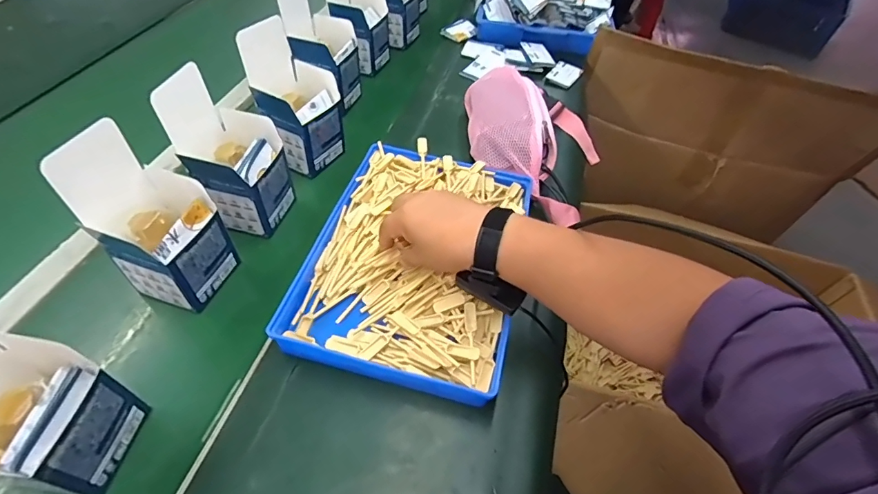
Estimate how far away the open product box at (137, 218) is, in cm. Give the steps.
Opposite edges: (73, 137), (214, 296)
Real span ≈ 21.8 cm
Span in the image = √((214 − 73)² + (296 − 137)²) = 213 px
Focal length ≈ 440 px
Distance from the camera = focal length × real span ÷ span in the image = 440 × 21.8 ÷ 213 = 45.0 cm
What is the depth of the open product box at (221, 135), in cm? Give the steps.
Opposite edges: (177, 71), (281, 221)
Real span ≈ 21.7 cm
Span in the image = √((281 − 177)² + (221 − 71)²) = 183 px
Distance from the camera = focal length × real span ÷ span in the image = 440 × 21.7 ÷ 183 = 52.2 cm
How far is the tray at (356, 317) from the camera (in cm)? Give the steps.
Opposite edges: (270, 318), (500, 384)
Real span ≈ 28.4 cm
Span in the image = √((500 − 270)² + (384 − 318)²) = 239 px
Distance from the camera = focal length × real span ÷ span in the image = 440 × 28.4 ÷ 239 = 52.3 cm
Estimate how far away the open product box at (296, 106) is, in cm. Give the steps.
Opposite edges: (257, 22), (331, 163)
Real span ≈ 22.0 cm
Span in the image = √((331 − 257)² + (163 − 22)²) = 159 px
Distance from the camera = focal length × real span ÷ span in the image = 440 × 22.0 ÷ 159 = 60.9 cm
